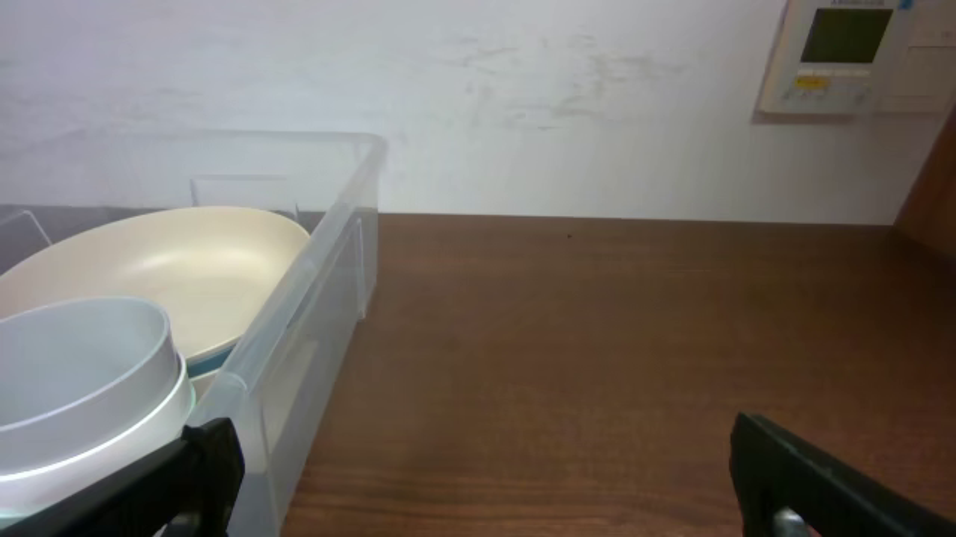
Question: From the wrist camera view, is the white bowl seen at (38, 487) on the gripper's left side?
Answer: yes

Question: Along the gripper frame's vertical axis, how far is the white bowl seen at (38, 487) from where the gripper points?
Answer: 6.4cm down

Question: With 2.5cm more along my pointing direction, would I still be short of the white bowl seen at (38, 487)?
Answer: yes

